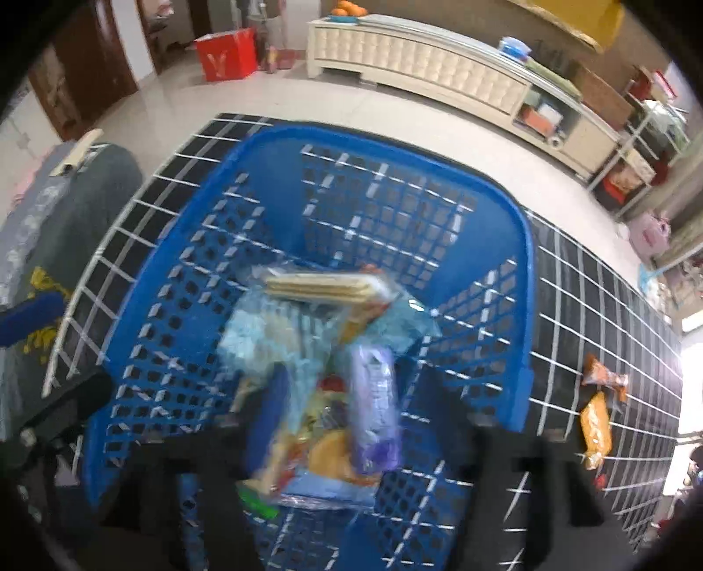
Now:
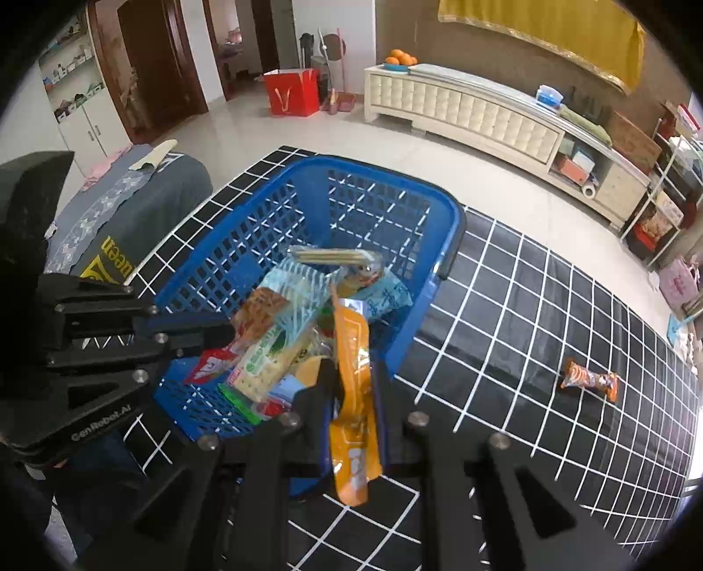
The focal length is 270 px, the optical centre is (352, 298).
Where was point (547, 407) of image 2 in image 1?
[571, 411]
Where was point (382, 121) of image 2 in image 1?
[328, 75]
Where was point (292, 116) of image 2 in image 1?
[227, 80]
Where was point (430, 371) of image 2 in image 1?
hidden
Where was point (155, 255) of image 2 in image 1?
[85, 291]
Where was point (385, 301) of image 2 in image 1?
[408, 339]
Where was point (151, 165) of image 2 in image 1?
[72, 166]
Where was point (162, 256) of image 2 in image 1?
[93, 290]
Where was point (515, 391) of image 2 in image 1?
[543, 403]
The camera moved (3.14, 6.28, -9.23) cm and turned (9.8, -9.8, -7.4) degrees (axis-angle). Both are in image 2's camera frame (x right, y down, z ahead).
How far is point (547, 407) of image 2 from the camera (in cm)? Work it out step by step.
Same point in image 1: (571, 411)
Lens distortion: too large to triangulate
Depth by eye ≈ 22.9 cm
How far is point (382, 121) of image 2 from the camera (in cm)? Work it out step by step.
Same point in image 1: (328, 75)
Lens distortion: too large to triangulate
Depth by eye ≈ 145.6 cm
